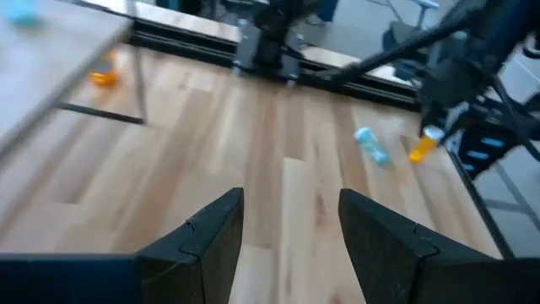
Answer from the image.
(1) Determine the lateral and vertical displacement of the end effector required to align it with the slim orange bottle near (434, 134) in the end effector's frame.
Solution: Right: 9.4 inches, down: 2.3 inches
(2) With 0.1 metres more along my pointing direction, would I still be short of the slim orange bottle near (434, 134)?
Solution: Yes
